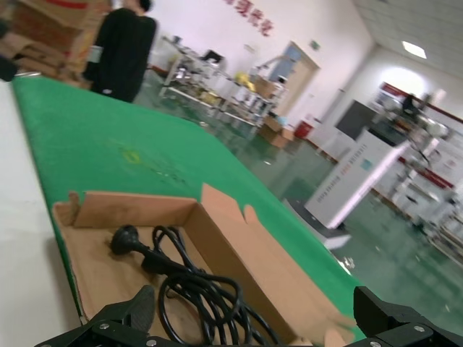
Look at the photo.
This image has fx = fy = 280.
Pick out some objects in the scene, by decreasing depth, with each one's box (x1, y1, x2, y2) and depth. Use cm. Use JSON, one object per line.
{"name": "brown cardboard box", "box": [258, 117, 294, 148], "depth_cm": 559.3}
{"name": "brown cardboard box", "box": [254, 76, 276, 99], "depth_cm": 525.1}
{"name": "black monitor", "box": [201, 50, 224, 64], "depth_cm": 462.5}
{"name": "brown cardboard box", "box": [12, 0, 111, 70], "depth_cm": 148.3}
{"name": "brown cardboard box", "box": [0, 33, 66, 78], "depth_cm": 134.8}
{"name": "open cardboard box", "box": [53, 185, 354, 345], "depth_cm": 41.3}
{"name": "black power cable", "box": [111, 226, 281, 346], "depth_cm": 27.9}

